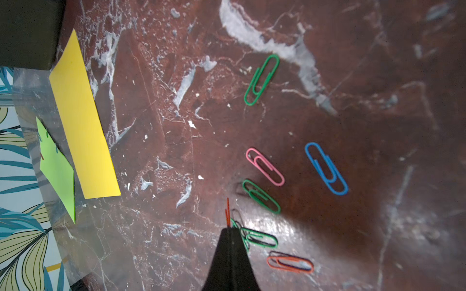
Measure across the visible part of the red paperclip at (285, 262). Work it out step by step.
Real size ≈ 2.9 cm
Edge pixels: (266, 259), (313, 267)
Size in pixels = √((313 - 266)² + (267 - 259)²) = 48 px
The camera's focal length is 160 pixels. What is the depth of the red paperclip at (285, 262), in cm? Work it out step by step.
Depth = focal length × real size / size in pixels = 160 × 2.9 / 48 = 9.7 cm
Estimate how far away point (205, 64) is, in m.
0.113
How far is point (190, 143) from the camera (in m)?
0.133
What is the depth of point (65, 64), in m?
0.244
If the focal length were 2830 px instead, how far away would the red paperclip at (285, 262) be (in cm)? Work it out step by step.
Depth = focal length × real size / size in pixels = 2830 × 2.9 / 48 = 171.0 cm
